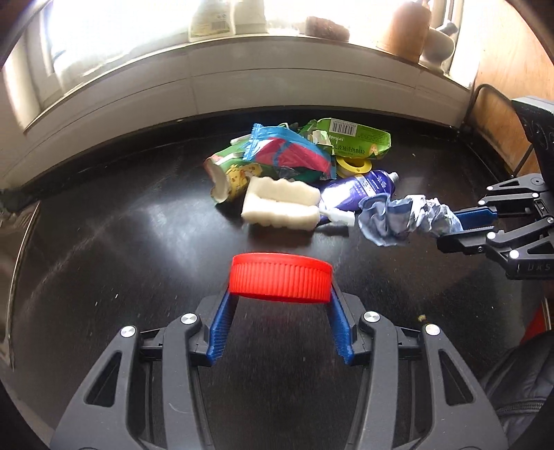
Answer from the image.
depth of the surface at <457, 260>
216 mm.
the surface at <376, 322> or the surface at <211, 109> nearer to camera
The surface at <376, 322>.
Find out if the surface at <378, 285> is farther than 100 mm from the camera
Yes.
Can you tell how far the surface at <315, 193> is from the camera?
225 mm.
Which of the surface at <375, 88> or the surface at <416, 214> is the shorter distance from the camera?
The surface at <416, 214>.
